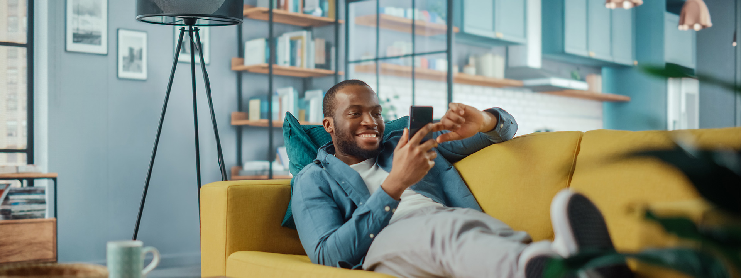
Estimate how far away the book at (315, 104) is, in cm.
436.3
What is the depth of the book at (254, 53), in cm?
421.9
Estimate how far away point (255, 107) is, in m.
4.219
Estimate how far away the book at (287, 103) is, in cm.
427.0
